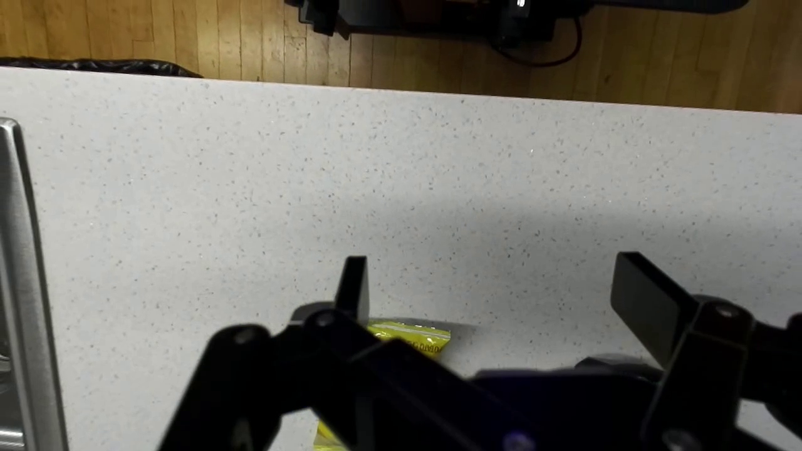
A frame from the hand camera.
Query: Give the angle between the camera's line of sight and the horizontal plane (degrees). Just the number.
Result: 76
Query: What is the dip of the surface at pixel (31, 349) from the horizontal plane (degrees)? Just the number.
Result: 2
